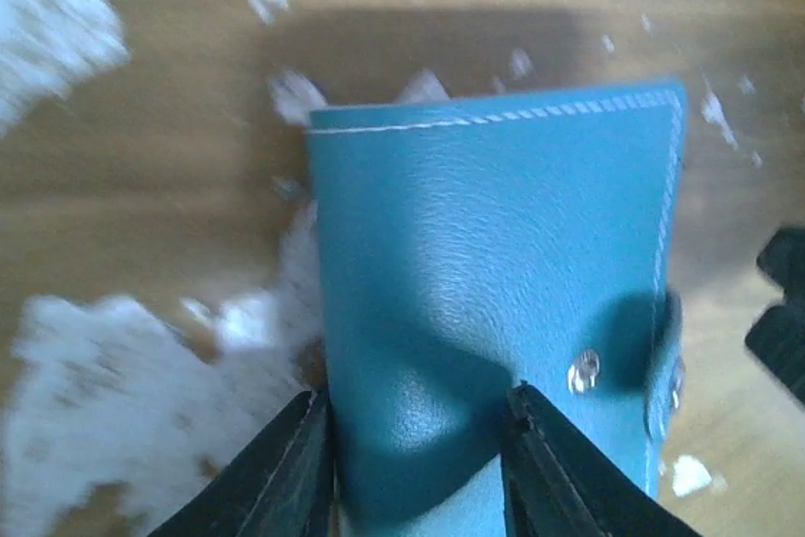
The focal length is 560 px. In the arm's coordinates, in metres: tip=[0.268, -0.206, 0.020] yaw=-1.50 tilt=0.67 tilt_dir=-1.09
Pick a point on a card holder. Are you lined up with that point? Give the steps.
Card holder: pixel (500, 261)
Going straight down, the gripper lands at: (416, 425)
Error right in the image ≈ 0.008 m
Error up in the image ≈ 0.030 m
Image right, in the arm's axes = (cos(yaw), sin(yaw)) = (cos(-1.50), sin(-1.50)) = (0.071, -0.997)
Image up, in the arm's axes = (-sin(yaw), cos(yaw)) = (0.997, 0.071)
Move = error right × image right + error up × image up = 0.008 × (0.071, -0.997) + 0.030 × (0.997, 0.071) = (0.030, -0.006) m
New position = tip + move = (0.268, -0.206) + (0.030, -0.006) = (0.298, -0.212) m
Distance to move = √(0.030² + (-0.006)²) = 0.031 m
Lined up (within 0.02 m)? 0.031 ≥ 0.02, so no
